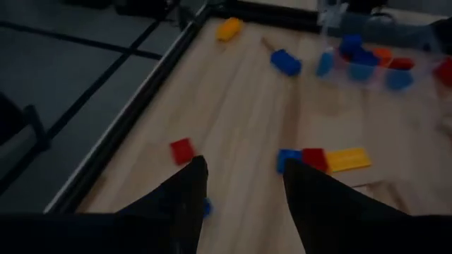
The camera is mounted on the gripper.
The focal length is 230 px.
[request] Align with the small blue block near (286, 63): left or right?
[reply] I'd say right.
[request] Side offset from my fingertips to the yellow block near (349, 159), in millimetres?
[reply] 170 mm to the right, approximately.
[request] How far away is the red block near (182, 150) from the hand's fingertips, in millimetres?
[reply] 251 mm, roughly.
[request] How far ahead of the fingertips is the yellow block near (349, 159), measured along the gripper's pointing direction, in millimetres?
[reply] Roughly 207 mm.
[request] From the hand camera, give the small blue block near (286, 63)'s vertical offset from the gripper centerline. (in millimetres)
[reply] Jog 22 mm up.
